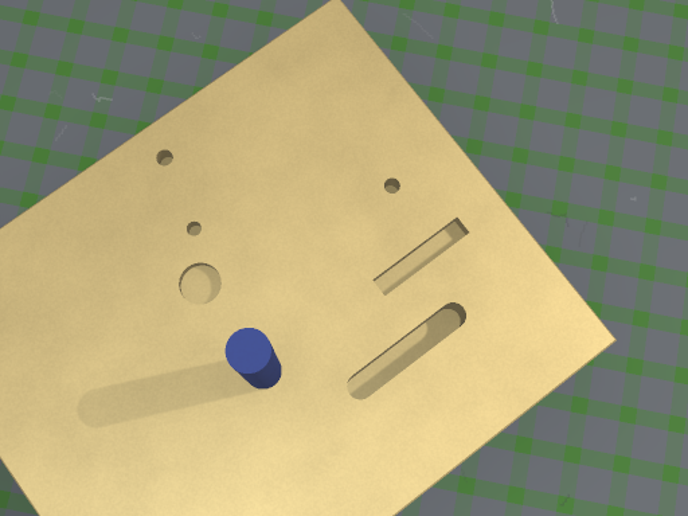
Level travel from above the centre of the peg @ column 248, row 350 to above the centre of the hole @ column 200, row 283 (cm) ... 3.2 cm
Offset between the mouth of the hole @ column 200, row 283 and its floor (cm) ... 0.4 cm
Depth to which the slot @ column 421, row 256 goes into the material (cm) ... 0.6 cm
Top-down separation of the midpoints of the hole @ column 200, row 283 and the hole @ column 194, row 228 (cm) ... 1.7 cm
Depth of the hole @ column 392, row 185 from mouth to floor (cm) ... 0.8 cm
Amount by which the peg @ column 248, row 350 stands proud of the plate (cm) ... 5.5 cm
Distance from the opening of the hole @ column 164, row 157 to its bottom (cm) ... 0.8 cm
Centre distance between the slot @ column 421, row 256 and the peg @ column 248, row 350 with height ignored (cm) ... 5.8 cm
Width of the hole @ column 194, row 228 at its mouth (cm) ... 0.5 cm
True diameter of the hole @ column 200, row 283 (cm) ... 1.3 cm
